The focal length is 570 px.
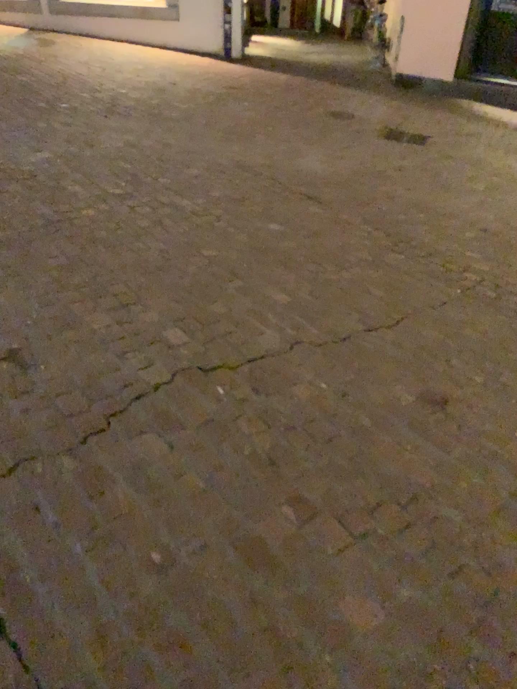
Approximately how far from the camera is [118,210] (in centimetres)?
334

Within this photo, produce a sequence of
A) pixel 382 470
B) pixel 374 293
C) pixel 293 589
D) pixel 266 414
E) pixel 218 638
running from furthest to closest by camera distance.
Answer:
pixel 374 293 > pixel 266 414 > pixel 382 470 > pixel 293 589 > pixel 218 638

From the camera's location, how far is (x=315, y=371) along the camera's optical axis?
88.4 inches

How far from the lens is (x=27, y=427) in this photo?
1.73 meters

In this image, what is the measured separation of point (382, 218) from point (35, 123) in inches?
114

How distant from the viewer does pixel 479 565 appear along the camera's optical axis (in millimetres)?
1577

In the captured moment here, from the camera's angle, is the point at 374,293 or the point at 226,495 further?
the point at 374,293

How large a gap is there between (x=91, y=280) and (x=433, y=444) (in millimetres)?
1632

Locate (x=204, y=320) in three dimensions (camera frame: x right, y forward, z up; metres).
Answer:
(-0.23, 2.44, 0.07)

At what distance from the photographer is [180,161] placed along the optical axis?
4379 mm

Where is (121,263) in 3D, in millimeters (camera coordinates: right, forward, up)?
(-667, 2766, 359)

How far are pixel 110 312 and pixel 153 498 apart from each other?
102cm

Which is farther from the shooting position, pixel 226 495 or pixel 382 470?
pixel 382 470

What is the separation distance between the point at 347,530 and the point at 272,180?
326cm

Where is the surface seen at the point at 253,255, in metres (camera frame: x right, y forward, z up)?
(-0.02, 3.10, 0.45)

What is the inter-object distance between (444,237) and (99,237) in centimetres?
228

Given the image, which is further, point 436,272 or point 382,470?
point 436,272

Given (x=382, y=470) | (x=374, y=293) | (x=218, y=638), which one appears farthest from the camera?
(x=374, y=293)

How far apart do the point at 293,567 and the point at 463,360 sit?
140 centimetres

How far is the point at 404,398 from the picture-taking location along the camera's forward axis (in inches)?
86.2

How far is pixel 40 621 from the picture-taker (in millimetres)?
1243

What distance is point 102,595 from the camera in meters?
1.32

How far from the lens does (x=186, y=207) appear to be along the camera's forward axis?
3564 millimetres
